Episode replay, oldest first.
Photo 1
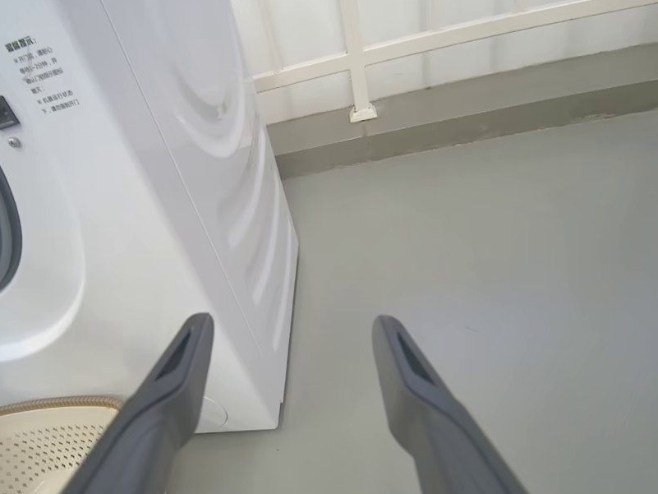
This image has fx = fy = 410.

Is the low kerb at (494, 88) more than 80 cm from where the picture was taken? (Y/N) Y
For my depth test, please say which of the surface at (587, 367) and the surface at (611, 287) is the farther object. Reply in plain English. The surface at (611, 287), I'd say.
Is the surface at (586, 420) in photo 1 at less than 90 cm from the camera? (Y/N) Y
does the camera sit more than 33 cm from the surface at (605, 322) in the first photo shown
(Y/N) Y
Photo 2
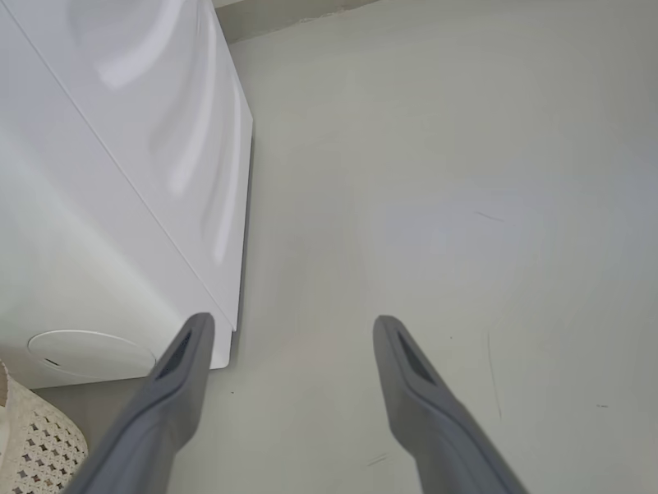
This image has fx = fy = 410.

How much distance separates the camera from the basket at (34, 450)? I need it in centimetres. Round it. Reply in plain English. Somewhere near 27 cm.
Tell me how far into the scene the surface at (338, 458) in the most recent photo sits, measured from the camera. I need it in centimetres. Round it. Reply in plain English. 30 cm from the camera.
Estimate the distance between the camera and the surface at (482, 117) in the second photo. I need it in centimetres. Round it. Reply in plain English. Roughly 50 cm.
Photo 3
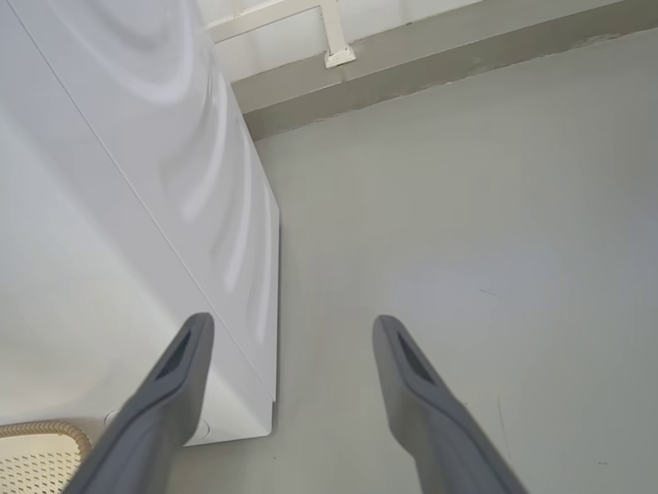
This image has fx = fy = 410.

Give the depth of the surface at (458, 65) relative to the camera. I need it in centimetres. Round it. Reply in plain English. 84 cm.
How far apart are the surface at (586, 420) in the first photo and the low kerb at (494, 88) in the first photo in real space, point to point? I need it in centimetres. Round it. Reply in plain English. Estimated: 81 cm.
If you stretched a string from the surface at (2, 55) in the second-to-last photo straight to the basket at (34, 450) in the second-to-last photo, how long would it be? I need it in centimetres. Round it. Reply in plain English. ~27 cm
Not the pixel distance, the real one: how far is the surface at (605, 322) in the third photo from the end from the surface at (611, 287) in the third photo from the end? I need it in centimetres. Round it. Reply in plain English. I'd say 6 cm.
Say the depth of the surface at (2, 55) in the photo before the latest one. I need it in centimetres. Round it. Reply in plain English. I'd say 15 cm.
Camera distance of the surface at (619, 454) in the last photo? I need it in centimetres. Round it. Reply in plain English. It's 34 cm away.
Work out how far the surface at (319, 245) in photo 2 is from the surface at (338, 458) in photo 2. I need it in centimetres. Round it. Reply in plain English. Close to 21 cm.
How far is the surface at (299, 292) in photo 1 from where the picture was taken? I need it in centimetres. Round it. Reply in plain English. Maybe 70 cm.
